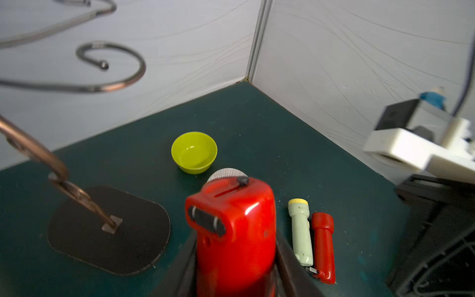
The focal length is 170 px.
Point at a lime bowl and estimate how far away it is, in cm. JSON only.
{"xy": [193, 147], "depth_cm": 46.4}
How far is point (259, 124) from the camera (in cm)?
60.0
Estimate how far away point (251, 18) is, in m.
0.648
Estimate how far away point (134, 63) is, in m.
0.436
